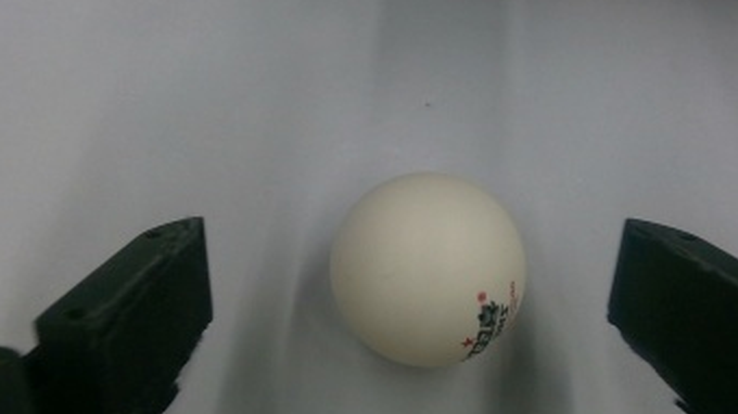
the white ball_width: 3.8 centimetres
